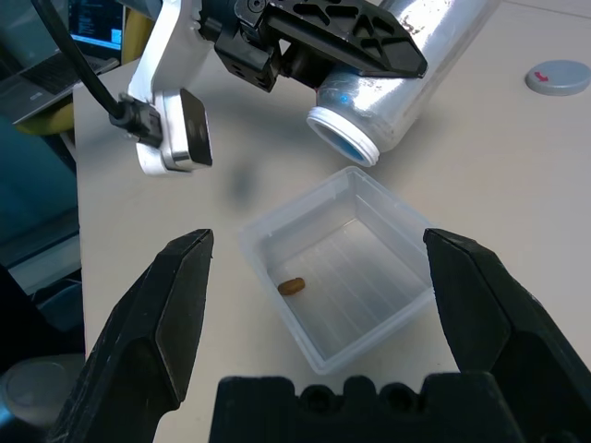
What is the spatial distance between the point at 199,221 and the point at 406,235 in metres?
0.19

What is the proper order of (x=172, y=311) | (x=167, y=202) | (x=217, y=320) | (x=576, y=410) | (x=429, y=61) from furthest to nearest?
(x=167, y=202)
(x=217, y=320)
(x=429, y=61)
(x=172, y=311)
(x=576, y=410)

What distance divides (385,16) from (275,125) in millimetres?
265

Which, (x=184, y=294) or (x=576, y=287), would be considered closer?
(x=184, y=294)

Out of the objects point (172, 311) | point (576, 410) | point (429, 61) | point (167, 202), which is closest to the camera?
point (576, 410)

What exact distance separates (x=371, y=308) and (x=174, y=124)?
6.42 inches

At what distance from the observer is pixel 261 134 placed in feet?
1.38

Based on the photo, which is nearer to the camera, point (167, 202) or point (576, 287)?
point (576, 287)

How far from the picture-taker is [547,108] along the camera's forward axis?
33.2 centimetres

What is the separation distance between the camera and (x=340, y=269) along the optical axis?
0.863 feet

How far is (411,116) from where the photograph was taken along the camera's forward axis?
0.19 m

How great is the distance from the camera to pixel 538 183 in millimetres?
275

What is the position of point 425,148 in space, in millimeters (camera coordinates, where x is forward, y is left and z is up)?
(335, -124, 67)

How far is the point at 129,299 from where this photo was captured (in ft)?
0.28

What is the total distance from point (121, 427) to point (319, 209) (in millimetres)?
225

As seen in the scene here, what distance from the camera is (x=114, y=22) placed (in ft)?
2.29

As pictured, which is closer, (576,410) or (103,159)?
(576,410)

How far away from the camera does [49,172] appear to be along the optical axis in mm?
1339

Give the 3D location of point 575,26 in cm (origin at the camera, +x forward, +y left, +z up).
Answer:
(41.7, -32.9, 22.5)

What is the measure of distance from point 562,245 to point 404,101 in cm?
15.1

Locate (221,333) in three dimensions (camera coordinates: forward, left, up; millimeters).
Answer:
(253, 49, -79)

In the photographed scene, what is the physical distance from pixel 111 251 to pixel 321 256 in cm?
19.8

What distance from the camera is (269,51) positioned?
190mm
